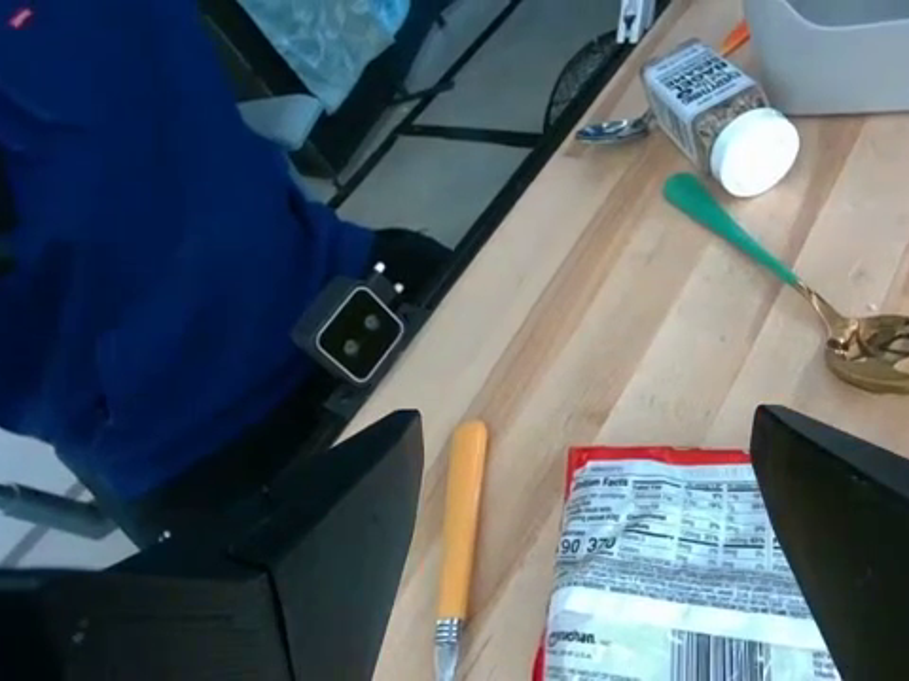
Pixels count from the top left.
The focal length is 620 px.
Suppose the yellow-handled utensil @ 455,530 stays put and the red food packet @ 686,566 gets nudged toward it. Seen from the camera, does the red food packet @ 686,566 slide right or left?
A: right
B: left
B

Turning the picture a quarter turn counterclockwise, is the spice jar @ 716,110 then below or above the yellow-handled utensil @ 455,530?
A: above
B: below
A

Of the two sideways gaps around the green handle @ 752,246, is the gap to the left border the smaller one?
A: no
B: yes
A

